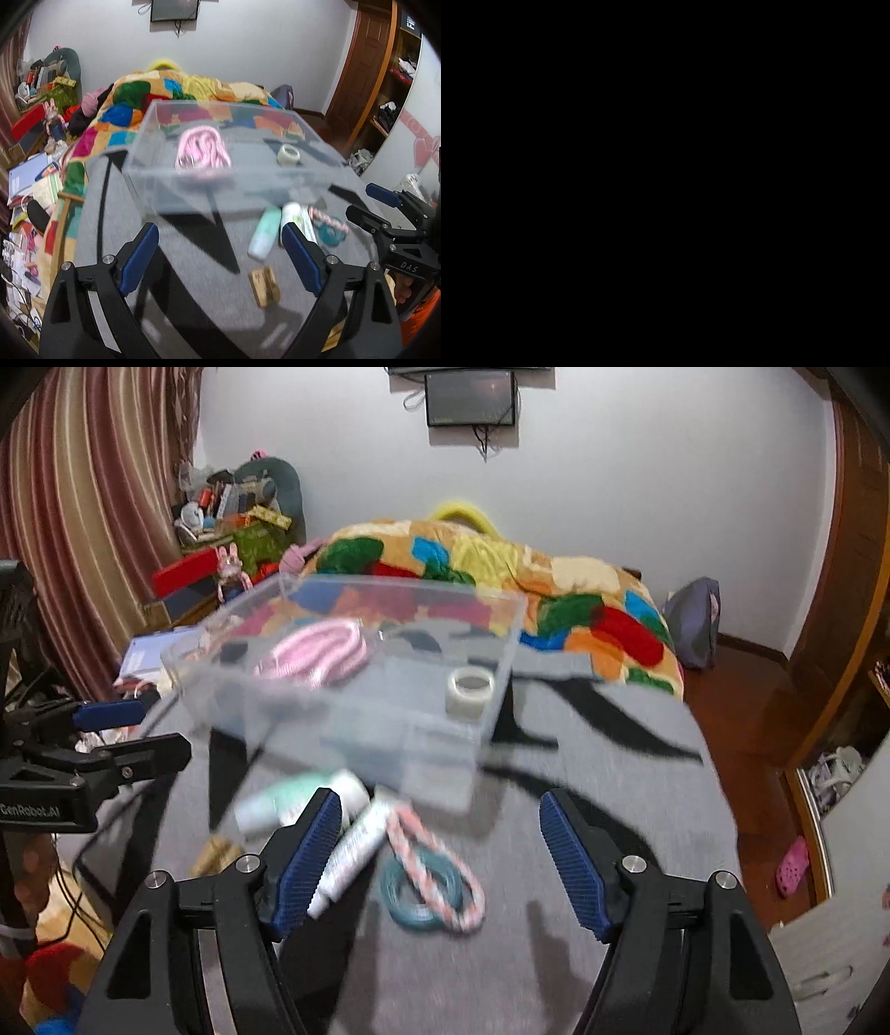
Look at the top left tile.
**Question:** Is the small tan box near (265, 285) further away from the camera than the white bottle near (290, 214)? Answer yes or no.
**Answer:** No.

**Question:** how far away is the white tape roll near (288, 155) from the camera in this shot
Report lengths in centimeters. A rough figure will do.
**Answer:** 26 centimeters, roughly.

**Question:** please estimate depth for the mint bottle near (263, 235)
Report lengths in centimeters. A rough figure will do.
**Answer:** The camera is 17 centimeters from the mint bottle near (263, 235).

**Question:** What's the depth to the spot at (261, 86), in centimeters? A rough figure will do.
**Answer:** It's 106 centimeters away.

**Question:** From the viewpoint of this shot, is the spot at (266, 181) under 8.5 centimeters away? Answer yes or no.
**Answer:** No.

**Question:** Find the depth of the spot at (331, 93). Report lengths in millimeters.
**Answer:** The camera is 1810 millimeters from the spot at (331, 93).

